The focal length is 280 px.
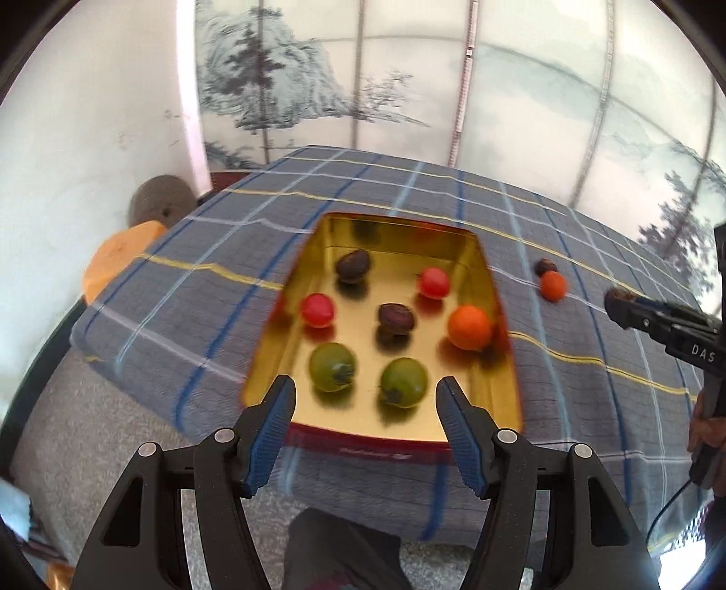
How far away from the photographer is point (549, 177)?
0.764 m

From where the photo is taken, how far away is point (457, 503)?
148 mm

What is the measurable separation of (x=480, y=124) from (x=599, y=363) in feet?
2.850

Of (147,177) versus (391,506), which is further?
(147,177)

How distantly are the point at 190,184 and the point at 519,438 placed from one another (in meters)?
1.955

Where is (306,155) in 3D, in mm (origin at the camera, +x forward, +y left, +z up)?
(620, 145, 382)

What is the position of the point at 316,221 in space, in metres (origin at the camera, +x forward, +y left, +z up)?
(0.380, 0.068, 0.122)

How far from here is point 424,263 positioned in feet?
1.048

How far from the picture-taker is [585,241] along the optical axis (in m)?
0.429

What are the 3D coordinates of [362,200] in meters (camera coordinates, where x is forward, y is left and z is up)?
(0.434, 0.002, 0.175)

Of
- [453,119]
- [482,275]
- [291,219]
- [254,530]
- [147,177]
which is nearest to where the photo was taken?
[482,275]

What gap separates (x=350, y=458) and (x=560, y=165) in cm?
107.8

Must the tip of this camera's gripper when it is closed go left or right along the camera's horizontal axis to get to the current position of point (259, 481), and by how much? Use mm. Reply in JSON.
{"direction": "left", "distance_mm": 30}

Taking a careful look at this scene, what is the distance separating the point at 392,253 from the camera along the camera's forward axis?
0.328m

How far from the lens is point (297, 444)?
0.167 meters

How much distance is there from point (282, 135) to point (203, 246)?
115.5cm

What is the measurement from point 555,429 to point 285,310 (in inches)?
9.48

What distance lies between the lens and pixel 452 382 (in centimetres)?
10.0

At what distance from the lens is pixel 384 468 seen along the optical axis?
167mm

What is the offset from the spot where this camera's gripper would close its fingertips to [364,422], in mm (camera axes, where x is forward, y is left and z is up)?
(61, -1, -49)

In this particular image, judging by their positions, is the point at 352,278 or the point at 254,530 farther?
the point at 254,530

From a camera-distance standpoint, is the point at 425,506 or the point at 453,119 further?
the point at 453,119

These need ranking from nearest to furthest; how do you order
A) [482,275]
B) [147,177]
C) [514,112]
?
[482,275], [514,112], [147,177]

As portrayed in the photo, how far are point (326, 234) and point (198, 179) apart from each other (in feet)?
5.620

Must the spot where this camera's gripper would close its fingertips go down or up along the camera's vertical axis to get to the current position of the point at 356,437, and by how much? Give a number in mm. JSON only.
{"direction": "down", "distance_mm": 34}

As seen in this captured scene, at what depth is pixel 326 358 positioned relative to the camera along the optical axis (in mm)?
189

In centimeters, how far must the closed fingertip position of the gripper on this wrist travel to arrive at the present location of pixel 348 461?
8.2
